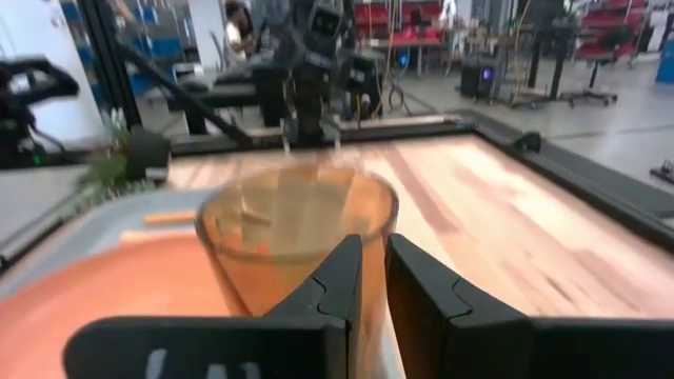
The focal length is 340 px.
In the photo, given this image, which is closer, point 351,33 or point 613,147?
point 351,33

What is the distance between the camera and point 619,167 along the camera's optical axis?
8.324 feet

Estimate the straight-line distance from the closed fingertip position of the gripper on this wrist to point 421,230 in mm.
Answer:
327

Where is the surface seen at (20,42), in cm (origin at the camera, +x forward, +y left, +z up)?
(323.3, 305.5, 141.6)

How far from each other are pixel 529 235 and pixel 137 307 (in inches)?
16.62

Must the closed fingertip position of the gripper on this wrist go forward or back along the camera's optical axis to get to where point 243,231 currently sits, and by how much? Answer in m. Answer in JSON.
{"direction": "forward", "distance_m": 0.060}

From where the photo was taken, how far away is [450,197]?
0.494m

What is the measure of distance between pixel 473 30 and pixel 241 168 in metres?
4.989

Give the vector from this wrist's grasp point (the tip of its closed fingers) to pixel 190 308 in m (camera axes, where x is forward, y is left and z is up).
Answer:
(0.197, 0.147, -0.088)

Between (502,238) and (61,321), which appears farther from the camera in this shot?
(502,238)

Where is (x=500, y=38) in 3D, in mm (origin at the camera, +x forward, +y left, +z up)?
(4469, -2102, 2014)

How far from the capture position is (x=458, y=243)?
39.3cm

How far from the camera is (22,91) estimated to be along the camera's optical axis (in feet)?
2.408

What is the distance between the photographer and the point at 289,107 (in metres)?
0.703

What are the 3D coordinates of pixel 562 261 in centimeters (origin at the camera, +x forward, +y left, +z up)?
(35.6, -23.3, -7.4)

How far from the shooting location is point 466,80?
15.401ft

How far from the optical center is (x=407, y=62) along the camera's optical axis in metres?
4.980

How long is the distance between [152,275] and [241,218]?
0.748 feet

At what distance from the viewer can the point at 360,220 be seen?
0.571 ft

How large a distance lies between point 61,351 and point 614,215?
23.31 inches

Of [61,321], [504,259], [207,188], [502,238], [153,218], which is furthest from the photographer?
[207,188]

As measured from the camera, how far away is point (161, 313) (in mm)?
301

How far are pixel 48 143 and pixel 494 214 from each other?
2.968ft

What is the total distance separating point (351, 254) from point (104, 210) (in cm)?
48.9

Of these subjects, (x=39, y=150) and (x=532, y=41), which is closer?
(x=39, y=150)

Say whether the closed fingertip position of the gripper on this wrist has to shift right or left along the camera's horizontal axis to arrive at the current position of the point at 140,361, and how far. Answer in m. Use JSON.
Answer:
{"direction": "left", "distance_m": 0.031}

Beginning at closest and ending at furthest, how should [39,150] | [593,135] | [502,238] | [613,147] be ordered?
[502,238], [39,150], [613,147], [593,135]
